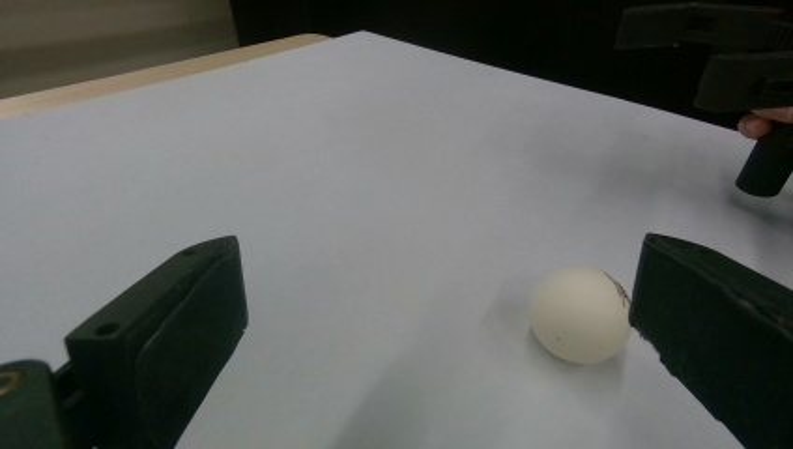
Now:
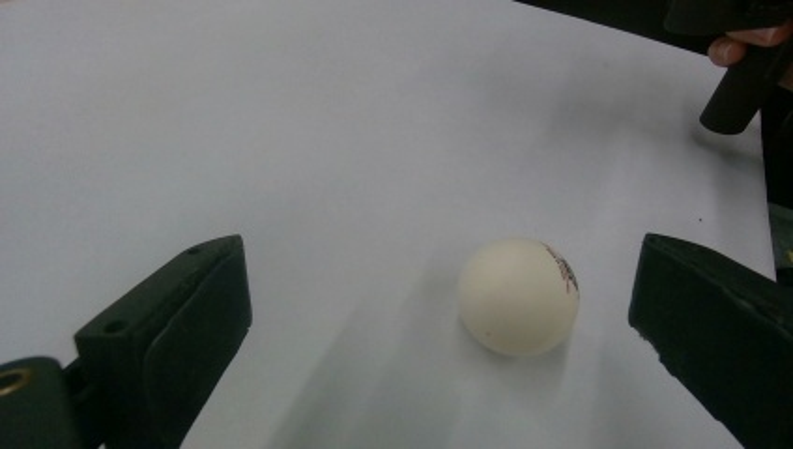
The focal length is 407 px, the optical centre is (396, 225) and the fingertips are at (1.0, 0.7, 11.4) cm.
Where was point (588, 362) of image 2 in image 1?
[642, 375]
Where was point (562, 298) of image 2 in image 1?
[619, 310]
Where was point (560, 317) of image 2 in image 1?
[618, 326]
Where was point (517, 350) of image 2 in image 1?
[582, 354]
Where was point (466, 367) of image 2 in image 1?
[536, 373]
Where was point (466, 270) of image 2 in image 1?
[536, 292]
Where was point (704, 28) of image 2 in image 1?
[725, 106]
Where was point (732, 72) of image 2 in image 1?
[761, 143]
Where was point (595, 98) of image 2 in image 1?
[636, 164]
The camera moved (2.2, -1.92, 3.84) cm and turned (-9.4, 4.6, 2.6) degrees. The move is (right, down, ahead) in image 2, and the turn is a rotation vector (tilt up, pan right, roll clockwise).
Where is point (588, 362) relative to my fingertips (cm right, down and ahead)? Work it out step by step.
In image 1: (642, 375)
Lens distortion: small
Without the rotation = (642, 375) rotated by (9.4, -4.6, -2.6) degrees = (595, 289)
Shift in y = 289 - 362 = -73 px
Pixels from centre = 289 - 225 = 64 px
Depth = (focal length · move down - pixels from centre · move ahead) / shift = (407 · (-1.92) - 64 · 3.84) / (-73) = (-781.44 - 245.76) / (-73) = -1027.2 / (-73) = 14.1 cm
Right of the camera = (x - centre x) · depth / focal length = (588 - 396) · 14.1 / 407 = 6.7 cm
Down from the camera = (y - centre y) · depth / focal length = (362 - 225) · 14.1 / 407 = 4.7 cm
Offset = (right, down, depth) - fingertips = (6.7, 4.7, 14.1) - (1.0, 0.7, 11.4) = (5.7, 4.0, 2.7) cm
Would closing now pinch that exact spot? no
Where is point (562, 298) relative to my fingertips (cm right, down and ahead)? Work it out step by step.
In image 1: (619, 310)
Lens distortion: small
Without the rotation = (619, 310) rotated by (9.4, -4.6, -2.6) degrees = (577, 231)
Shift in y = 231 - 298 = -67 px
Pixels from centre = 231 - 225 = 6 px
Depth = (focal length · move down - pixels from centre · move ahead) / shift = (407 · (-1.92) - 6 · 3.84) / (-67) = (-781.44 - 23.04) / (-67) = -804.48 / (-67) = 12.0 cm
Right of the camera = (x - centre x) · depth / focal length = (562 - 396) · 12.0 / 407 = 4.9 cm
Down from the camera = (y - centre y) · depth / focal length = (298 - 225) · 12.0 / 407 = 2.2 cm
Offset = (right, down, depth) - fingertips = (4.9, 2.2, 12.0) - (1.0, 0.7, 11.4) = (3.9, 1.5, 0.6) cm
Would closing now pinch that exact spot? maybe
